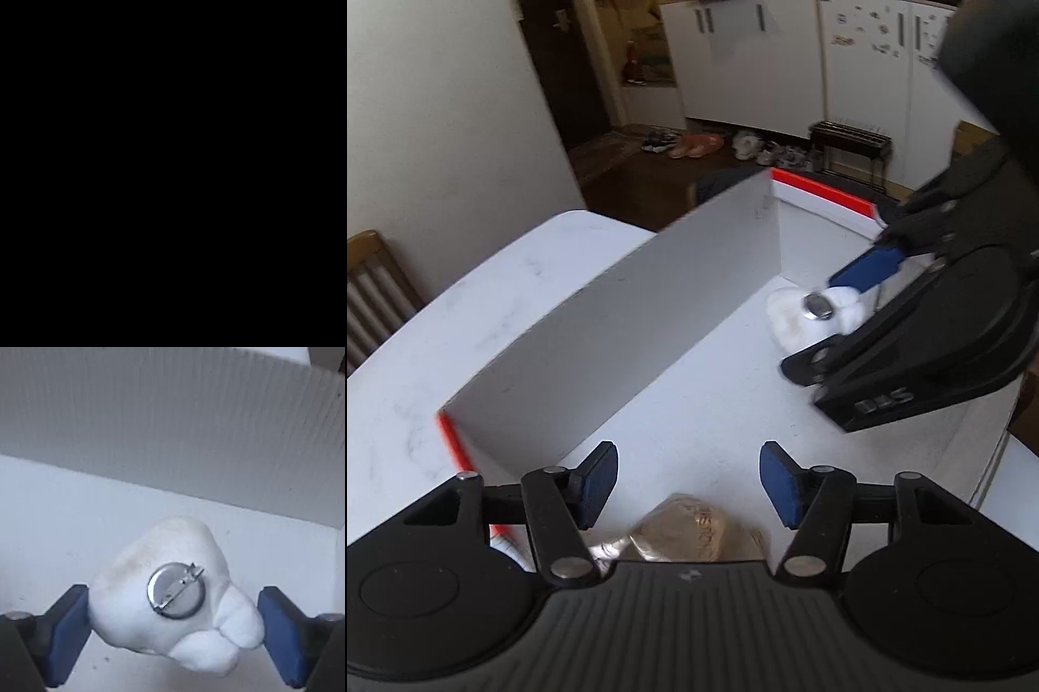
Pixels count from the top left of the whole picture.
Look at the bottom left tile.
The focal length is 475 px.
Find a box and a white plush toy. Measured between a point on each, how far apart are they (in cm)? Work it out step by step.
Box: at (125, 395), depth ≈ 22.5 cm
White plush toy: at (182, 610), depth ≈ 13.6 cm
Difference across the image ≈ 8.5 cm
Depth difference = 22.5 - 13.6 = 8.9 cm
Total distance = √(difference across the image² + depth difference²) = √(8.5² + 8.9²) = 12.3 cm
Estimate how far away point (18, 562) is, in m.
0.243
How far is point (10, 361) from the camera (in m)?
0.221
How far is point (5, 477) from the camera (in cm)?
27.4
